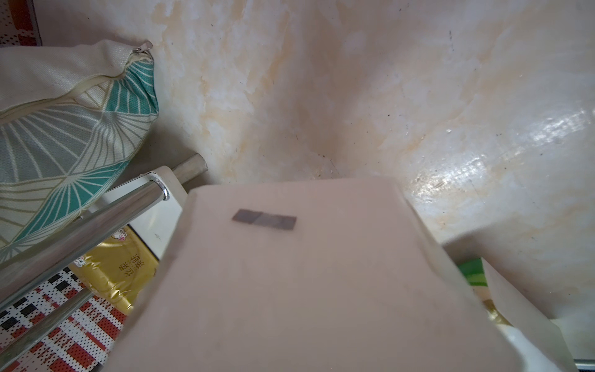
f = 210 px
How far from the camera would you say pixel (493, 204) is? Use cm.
16.3 centimetres

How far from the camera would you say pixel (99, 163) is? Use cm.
24.5 centimetres

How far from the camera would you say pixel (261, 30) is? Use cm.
17.7 centimetres

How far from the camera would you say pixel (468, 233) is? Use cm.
18.3 centimetres

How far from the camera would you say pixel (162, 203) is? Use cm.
27.1 centimetres

